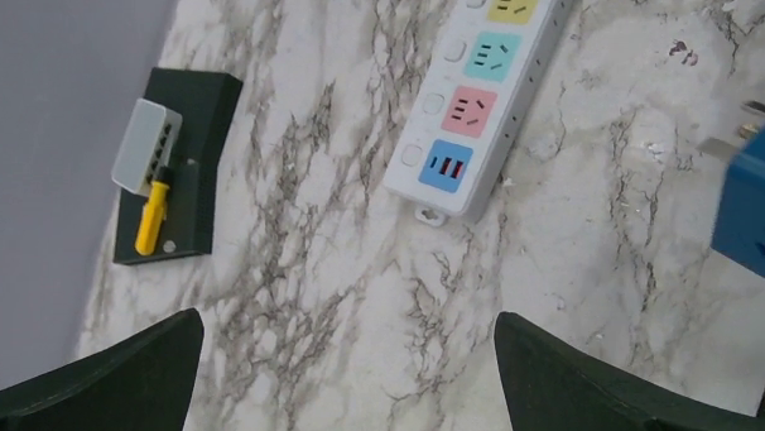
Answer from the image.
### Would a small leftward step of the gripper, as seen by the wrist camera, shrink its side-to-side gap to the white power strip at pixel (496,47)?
no

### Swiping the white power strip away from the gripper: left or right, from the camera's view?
right

